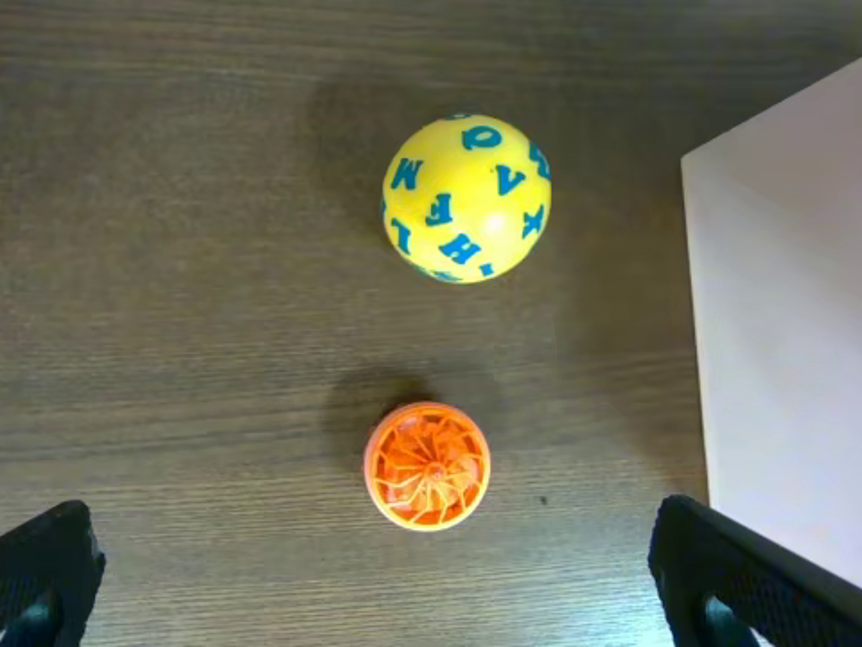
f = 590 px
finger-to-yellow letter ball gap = 14.3 cm
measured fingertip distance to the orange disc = 14.0 cm
